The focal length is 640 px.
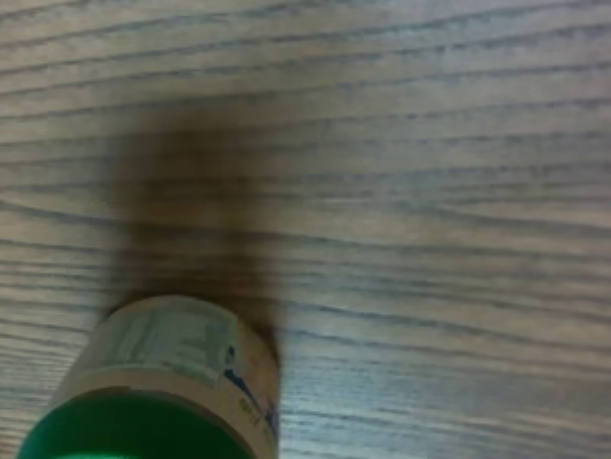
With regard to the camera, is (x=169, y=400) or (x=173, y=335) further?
(x=173, y=335)

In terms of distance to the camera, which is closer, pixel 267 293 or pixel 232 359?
pixel 232 359

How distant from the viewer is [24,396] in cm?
21.6

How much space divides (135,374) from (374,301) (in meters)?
0.08

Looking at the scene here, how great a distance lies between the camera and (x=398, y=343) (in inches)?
8.24

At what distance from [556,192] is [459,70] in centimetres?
4.4

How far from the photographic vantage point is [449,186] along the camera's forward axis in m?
0.19

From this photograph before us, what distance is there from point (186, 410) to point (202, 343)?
3.0 centimetres

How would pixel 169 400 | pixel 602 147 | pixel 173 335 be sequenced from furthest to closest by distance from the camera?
pixel 602 147, pixel 173 335, pixel 169 400

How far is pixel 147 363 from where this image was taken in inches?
6.11

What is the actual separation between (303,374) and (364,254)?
0.150ft

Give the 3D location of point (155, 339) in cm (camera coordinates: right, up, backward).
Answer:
(-4.0, -2.9, -16.7)

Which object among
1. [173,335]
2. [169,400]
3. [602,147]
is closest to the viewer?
[169,400]

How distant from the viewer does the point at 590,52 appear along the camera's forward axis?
18.4 centimetres

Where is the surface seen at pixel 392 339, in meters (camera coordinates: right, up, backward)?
(0.026, -0.035, -0.209)

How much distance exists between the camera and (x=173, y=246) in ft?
0.65

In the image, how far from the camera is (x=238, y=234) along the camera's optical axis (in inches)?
7.78

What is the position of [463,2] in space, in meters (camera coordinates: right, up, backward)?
(0.039, 0.057, -0.179)

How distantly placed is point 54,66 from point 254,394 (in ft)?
0.36

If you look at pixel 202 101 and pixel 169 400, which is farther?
pixel 202 101

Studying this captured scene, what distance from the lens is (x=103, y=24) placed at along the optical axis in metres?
0.18

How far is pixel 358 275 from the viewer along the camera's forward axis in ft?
0.66

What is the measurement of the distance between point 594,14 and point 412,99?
0.05m
